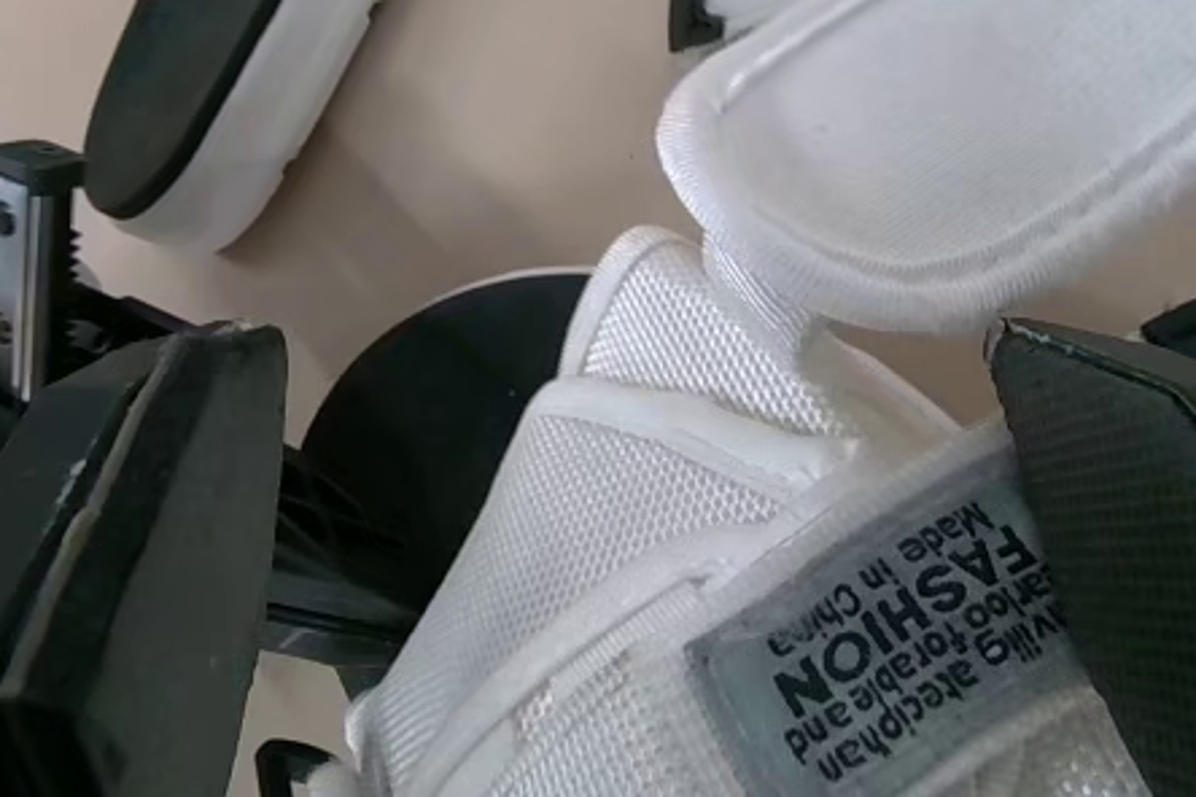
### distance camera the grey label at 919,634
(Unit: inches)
It's about 3.4 in away.

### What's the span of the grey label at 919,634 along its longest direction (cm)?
Best guess, 3.0 cm.

